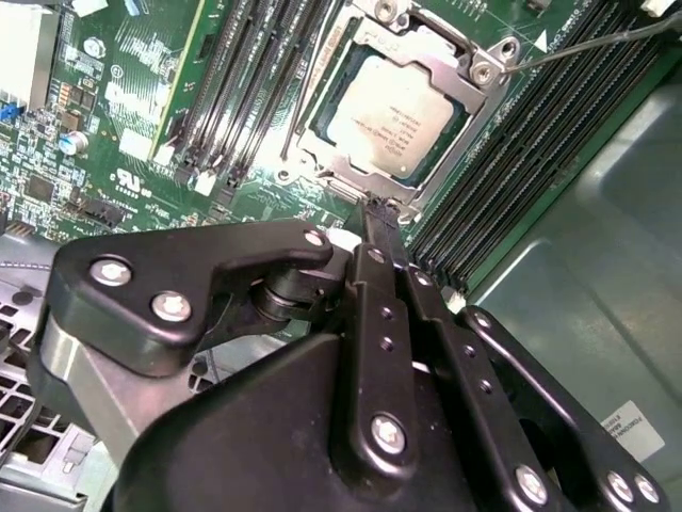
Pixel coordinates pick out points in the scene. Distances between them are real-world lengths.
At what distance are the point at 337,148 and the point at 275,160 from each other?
0.100 feet

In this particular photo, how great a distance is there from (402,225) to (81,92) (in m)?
0.157

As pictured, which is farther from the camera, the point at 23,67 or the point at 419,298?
the point at 23,67

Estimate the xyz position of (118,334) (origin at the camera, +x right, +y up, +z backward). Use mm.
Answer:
(-35, -13, -65)

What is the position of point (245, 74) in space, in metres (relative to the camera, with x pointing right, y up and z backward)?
(-0.039, 0.074, -0.174)

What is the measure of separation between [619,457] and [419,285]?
0.061m

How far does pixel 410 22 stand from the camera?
164 mm

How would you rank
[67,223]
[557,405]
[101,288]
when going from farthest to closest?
[67,223] > [557,405] > [101,288]

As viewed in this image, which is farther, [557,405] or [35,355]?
[557,405]

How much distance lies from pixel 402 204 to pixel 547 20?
93mm

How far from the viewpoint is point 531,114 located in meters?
0.180

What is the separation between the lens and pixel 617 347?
0.467 ft

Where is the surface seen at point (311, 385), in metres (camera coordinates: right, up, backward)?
(-0.005, -0.023, -0.074)

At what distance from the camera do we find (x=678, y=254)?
0.139 meters

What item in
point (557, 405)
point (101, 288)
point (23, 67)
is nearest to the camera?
point (101, 288)

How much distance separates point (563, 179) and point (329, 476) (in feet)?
0.604

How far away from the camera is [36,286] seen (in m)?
0.256

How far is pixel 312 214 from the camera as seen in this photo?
0.689ft

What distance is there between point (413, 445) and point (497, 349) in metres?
0.056

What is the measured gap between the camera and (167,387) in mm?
69

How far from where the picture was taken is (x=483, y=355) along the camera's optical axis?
0.097m

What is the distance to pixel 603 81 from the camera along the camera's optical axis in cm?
17.2

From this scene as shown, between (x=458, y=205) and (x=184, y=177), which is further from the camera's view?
(x=458, y=205)
